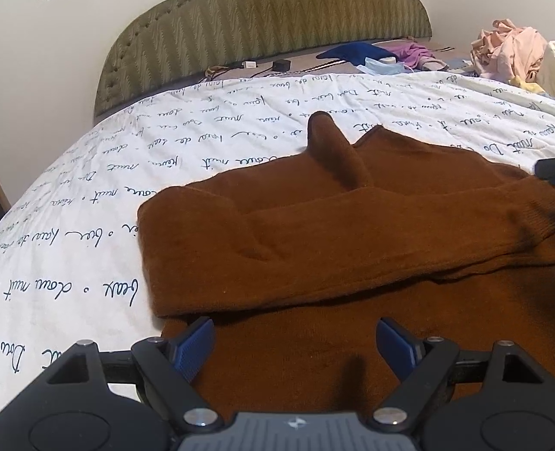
farther object (the brown knit sweater at [342, 233] | the white script-printed bedspread at [62, 233]): white script-printed bedspread
range to the green padded headboard at [265, 22] (cm): 114.7
the spot at pixel [466, 282] depth (cm): 20.4
the spot at pixel [306, 192] depth (from camera) (cm): 30.0
